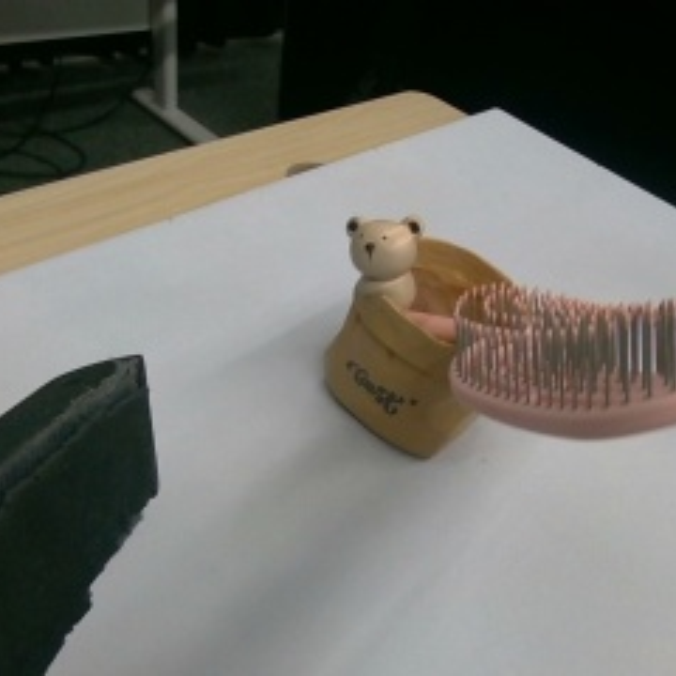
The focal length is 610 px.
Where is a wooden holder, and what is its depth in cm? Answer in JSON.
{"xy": [407, 387], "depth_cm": 26.7}
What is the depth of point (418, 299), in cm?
31.6
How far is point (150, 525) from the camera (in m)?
0.243
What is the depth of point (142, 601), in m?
0.222
